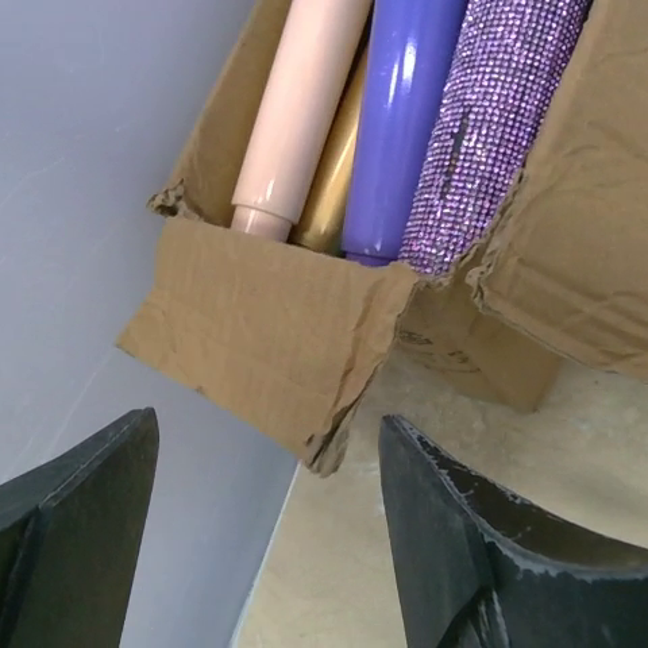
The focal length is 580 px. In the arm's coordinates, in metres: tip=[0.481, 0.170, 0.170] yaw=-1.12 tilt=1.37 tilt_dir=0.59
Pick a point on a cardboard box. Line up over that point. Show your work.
Cardboard box: at (269, 323)
Where the gripper would land: (316, 443)
Offset right in the picture ≈ -0.016 m
Offset up in the picture ≈ 0.041 m
Picture right, in the arm's axes = (cos(yaw), sin(yaw)) = (cos(-1.12), sin(-1.12)) = (0.436, -0.900)
Picture up, in the arm's axes = (-sin(yaw), cos(yaw)) = (0.900, 0.436)
Move = offset right × picture right + offset up × picture up = -0.016 × (0.436, -0.900) + 0.041 × (0.900, 0.436) = (0.030, 0.032) m
Goal = tip + move = (0.481, 0.170) + (0.030, 0.032) = (0.511, 0.202) m
Distance to move = √(0.030² + 0.032²) = 0.044 m
Lined up before moving (within 0.02 m)? 0.044 ≥ 0.02, so no
